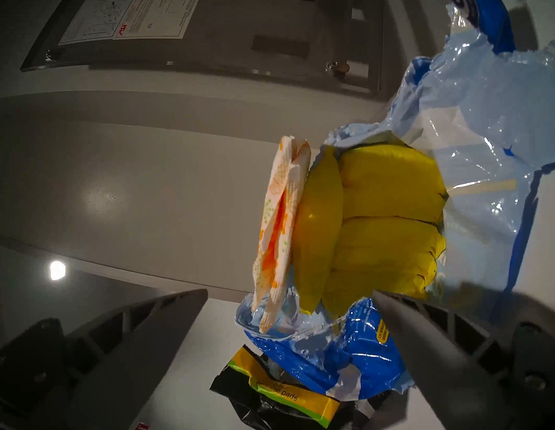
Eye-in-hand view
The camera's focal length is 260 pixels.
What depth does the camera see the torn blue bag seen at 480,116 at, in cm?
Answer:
The camera is 10.8 centimetres from the torn blue bag seen at 480,116.
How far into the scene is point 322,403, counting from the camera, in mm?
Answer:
152 millimetres from the camera.
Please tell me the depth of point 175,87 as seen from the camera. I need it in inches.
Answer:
Roughly 18.1 inches.
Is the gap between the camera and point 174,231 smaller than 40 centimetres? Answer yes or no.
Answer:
no
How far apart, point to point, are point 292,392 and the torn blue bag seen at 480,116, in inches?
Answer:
8.0 inches
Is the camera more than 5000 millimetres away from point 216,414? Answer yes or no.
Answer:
no
